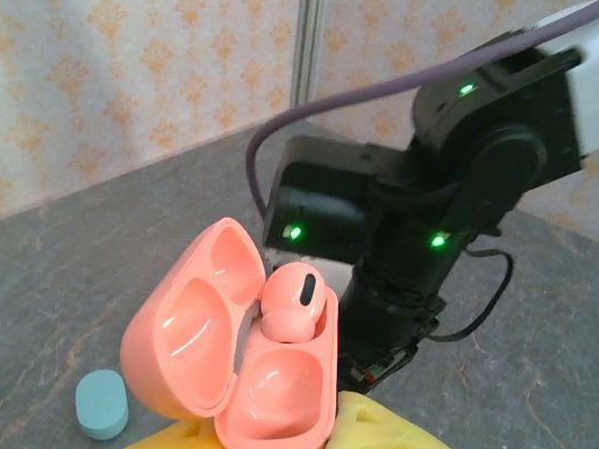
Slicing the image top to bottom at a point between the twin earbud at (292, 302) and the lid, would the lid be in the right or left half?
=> Left
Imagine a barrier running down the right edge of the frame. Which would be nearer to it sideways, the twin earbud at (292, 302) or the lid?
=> The twin earbud
